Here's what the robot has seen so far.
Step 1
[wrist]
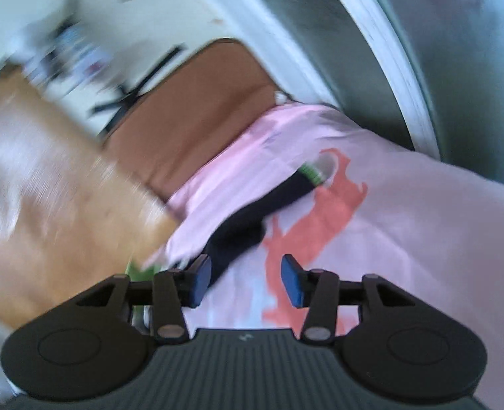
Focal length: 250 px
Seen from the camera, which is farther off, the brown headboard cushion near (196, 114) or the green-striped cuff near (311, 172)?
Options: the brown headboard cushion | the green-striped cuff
the brown headboard cushion
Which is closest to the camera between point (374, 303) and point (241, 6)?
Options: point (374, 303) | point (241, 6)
point (374, 303)
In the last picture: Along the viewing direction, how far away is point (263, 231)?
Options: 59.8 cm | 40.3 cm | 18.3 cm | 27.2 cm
27.2 cm
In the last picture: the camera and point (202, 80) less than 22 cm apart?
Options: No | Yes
No
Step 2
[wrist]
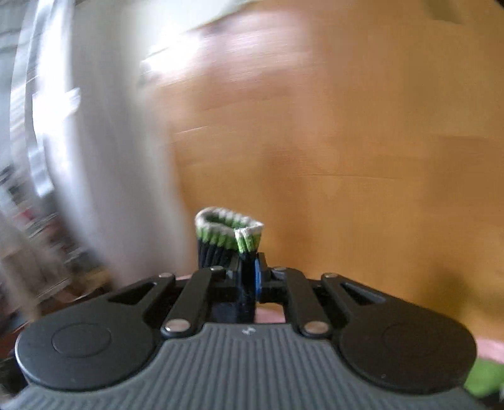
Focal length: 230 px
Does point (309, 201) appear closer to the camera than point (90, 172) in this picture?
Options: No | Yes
Yes
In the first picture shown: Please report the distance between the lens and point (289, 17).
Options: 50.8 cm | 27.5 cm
27.5 cm
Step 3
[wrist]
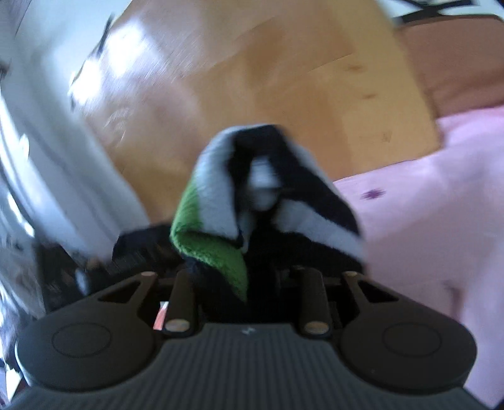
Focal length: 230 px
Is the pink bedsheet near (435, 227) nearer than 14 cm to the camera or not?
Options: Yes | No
No
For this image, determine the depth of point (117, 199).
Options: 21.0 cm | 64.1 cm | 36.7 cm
64.1 cm
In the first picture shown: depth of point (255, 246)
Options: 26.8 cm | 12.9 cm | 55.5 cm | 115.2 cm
26.8 cm
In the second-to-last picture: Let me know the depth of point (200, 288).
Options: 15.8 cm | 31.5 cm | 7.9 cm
7.9 cm
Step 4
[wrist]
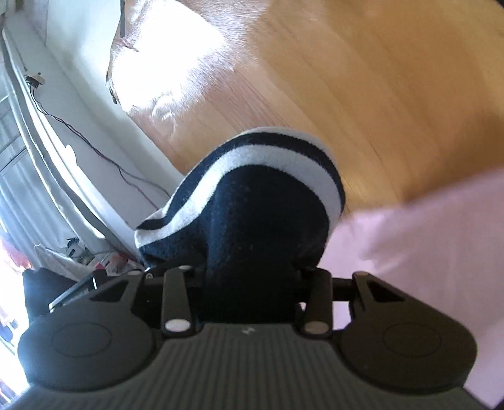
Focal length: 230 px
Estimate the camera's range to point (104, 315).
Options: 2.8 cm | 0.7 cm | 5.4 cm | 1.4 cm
5.4 cm
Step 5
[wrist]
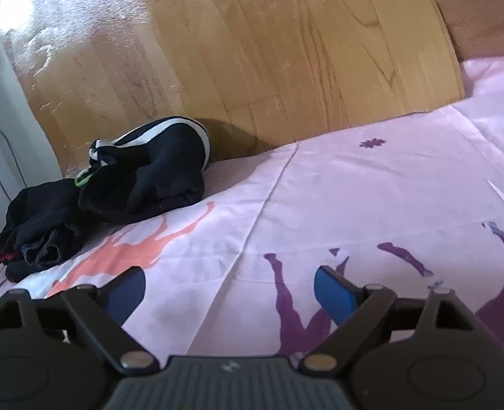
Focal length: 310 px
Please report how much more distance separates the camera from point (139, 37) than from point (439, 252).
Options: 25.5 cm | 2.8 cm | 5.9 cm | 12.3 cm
25.5 cm
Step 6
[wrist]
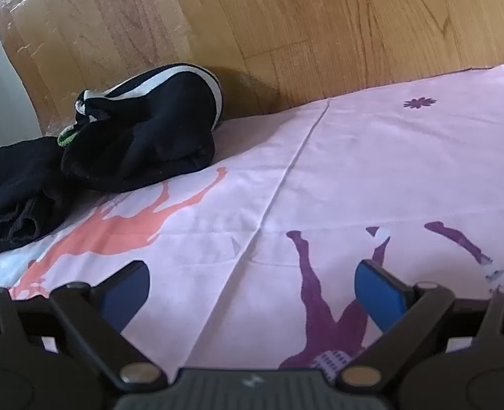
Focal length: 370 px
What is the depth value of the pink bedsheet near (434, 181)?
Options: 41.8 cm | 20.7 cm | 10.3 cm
20.7 cm
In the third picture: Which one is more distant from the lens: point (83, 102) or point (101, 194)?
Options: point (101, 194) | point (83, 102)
point (101, 194)
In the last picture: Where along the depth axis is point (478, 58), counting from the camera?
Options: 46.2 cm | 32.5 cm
32.5 cm
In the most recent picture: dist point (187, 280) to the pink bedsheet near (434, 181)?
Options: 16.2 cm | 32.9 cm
16.2 cm
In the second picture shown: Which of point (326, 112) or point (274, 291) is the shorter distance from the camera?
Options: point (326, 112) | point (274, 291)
point (274, 291)
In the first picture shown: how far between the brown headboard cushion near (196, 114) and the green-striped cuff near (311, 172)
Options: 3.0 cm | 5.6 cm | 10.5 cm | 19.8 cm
19.8 cm
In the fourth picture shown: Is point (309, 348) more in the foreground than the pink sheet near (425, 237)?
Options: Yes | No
Yes
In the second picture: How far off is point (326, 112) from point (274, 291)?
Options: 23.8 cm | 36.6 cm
23.8 cm
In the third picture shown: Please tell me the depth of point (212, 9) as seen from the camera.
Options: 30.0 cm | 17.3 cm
30.0 cm
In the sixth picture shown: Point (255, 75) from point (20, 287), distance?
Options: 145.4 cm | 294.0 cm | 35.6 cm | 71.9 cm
35.6 cm
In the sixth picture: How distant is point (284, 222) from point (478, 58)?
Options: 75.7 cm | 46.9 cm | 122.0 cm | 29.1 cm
29.1 cm
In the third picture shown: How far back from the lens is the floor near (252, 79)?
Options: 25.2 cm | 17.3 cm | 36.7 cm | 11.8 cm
36.7 cm
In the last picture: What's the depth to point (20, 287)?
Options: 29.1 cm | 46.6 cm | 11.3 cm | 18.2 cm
29.1 cm
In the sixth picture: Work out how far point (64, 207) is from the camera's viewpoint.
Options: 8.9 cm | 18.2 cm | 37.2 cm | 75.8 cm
37.2 cm
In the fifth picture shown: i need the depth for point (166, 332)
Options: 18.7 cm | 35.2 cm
18.7 cm
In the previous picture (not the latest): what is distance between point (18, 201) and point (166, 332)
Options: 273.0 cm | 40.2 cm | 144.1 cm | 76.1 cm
40.2 cm
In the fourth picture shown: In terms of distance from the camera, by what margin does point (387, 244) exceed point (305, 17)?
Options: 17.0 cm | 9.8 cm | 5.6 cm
5.6 cm
